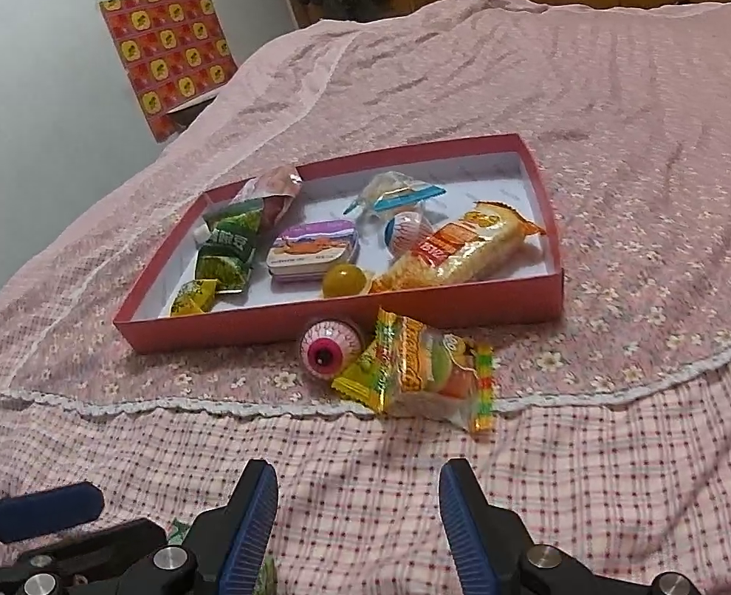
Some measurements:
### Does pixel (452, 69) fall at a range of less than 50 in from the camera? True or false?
True

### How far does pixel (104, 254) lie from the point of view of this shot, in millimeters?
Its depth is about 434 mm.

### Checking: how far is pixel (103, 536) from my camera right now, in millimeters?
I'd say 110 mm.

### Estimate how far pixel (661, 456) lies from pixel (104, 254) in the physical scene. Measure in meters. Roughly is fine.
Somewhere around 0.51 m.

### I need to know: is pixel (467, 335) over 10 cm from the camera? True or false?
True

